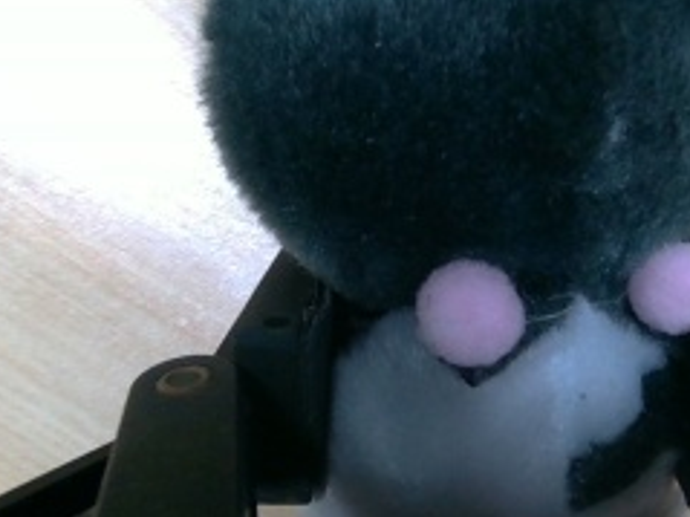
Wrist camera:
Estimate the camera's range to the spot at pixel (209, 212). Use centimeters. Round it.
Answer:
About 12cm
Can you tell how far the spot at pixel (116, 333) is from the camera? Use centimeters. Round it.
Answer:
About 13cm
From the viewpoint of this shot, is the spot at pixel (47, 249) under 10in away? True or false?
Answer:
True
